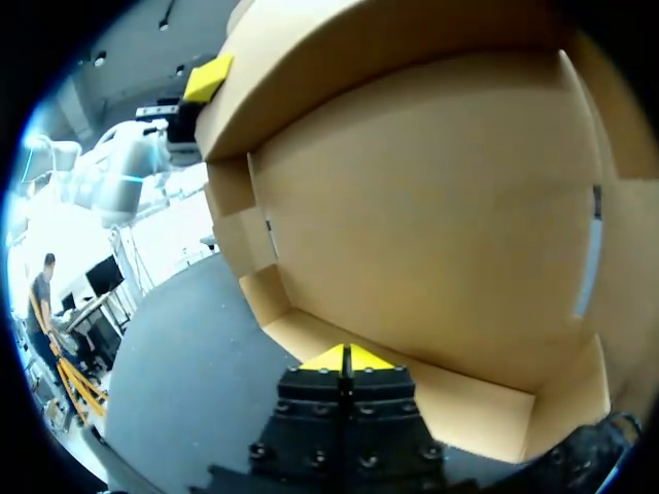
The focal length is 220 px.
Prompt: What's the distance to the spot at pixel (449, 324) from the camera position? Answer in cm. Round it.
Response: 9 centimeters.

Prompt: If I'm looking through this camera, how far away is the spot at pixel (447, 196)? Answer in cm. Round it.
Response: 6 centimeters.

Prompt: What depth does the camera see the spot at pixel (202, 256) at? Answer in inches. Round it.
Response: 86 inches.

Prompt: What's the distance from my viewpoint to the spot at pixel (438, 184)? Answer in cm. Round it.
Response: 7 centimeters.

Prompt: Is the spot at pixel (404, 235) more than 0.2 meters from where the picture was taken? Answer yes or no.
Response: No.

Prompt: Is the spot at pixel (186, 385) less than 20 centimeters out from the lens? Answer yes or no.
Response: Yes.

